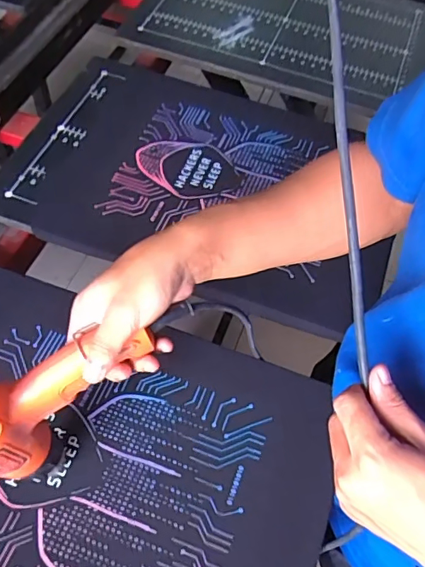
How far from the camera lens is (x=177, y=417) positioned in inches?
22.37

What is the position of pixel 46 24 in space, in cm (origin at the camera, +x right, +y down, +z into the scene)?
(-32.8, -50.1, 101.4)

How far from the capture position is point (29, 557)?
0.473 metres

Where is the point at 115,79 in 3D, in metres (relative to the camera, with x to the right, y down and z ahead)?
(-0.182, -0.371, 0.949)

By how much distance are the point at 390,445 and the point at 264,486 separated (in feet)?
0.894

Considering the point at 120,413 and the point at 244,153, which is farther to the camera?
the point at 244,153

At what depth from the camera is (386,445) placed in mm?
295

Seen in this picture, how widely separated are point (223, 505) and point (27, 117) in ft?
2.349

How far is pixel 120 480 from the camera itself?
52.2cm

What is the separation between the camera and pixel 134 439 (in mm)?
548

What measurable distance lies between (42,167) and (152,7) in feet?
1.689

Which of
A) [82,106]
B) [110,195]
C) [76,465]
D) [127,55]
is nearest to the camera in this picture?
[76,465]

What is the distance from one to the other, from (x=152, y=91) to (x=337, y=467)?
2.614 ft

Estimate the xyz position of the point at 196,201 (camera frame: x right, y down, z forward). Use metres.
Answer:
(-0.025, -0.119, 0.760)

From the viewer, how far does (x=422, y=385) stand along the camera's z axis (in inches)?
14.42

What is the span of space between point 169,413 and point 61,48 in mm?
750

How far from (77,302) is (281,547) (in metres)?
0.342

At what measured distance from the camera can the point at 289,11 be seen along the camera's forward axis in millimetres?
1129

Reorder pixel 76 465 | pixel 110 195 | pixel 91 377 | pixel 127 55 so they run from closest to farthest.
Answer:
pixel 91 377 → pixel 76 465 → pixel 110 195 → pixel 127 55

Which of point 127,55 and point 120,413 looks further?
point 127,55

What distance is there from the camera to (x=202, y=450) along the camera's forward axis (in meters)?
0.547

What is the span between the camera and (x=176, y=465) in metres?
0.534

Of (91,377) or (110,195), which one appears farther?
(110,195)
